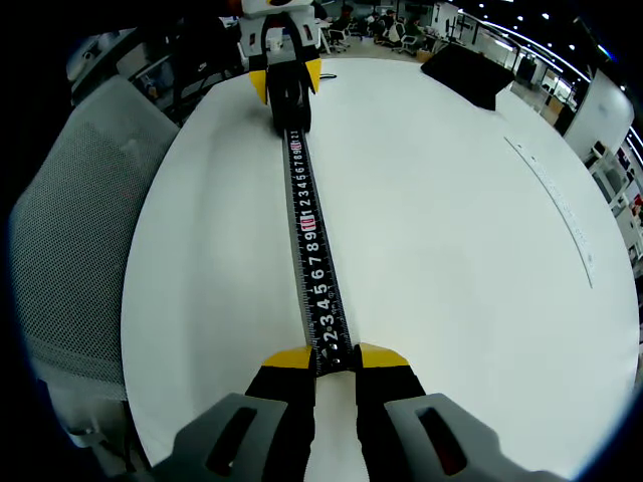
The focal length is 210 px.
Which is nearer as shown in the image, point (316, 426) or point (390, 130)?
point (316, 426)

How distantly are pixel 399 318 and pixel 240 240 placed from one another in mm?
135

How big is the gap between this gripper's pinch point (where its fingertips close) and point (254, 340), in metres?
0.06

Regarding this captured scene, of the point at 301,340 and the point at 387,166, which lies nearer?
the point at 301,340

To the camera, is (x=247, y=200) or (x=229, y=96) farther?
(x=229, y=96)

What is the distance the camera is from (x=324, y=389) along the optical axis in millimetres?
112

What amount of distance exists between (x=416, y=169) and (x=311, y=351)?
0.19m

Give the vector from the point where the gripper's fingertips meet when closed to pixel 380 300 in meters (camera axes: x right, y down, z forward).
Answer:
(0.030, -0.025, 0.014)

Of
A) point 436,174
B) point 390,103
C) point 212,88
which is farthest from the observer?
point 212,88

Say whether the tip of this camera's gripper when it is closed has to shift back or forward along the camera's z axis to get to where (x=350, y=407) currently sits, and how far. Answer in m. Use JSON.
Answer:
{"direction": "back", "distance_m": 0.020}

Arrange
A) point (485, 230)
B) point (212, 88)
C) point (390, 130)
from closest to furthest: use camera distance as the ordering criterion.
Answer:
point (485, 230) < point (390, 130) < point (212, 88)

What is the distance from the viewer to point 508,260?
147 mm

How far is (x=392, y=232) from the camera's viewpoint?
0.535 feet

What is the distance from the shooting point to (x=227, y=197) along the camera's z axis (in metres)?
0.19

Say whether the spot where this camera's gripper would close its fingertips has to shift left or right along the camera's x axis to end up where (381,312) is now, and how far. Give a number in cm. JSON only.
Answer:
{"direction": "right", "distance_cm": 3.1}

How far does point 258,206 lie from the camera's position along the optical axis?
0.18 m

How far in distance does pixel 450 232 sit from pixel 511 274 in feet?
0.25

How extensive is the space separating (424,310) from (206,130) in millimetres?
373

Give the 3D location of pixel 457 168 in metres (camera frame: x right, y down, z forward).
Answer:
(0.146, -0.089, 0.200)

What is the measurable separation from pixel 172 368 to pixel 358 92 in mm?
433

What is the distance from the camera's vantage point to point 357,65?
38.6cm

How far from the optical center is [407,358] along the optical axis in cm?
12.0

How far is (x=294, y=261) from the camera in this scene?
15.0cm

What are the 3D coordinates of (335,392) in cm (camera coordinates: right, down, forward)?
(0.3, 9.1, 11.1)

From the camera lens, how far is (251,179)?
0.20 metres

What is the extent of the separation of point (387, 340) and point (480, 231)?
132mm

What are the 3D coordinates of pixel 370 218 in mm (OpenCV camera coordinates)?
(33, -22, 170)
